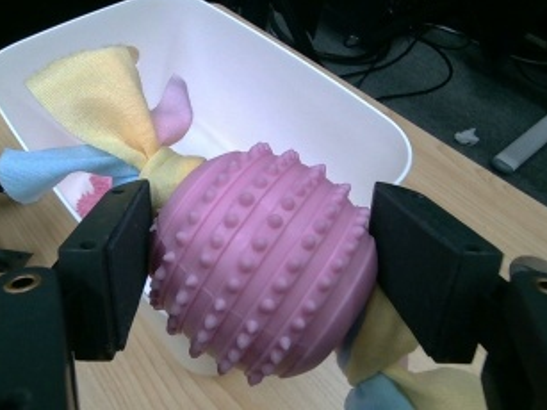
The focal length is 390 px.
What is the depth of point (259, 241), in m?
0.081
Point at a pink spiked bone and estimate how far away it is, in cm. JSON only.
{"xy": [264, 262], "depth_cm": 8.2}
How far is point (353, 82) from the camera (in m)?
1.481
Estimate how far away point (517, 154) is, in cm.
122.6
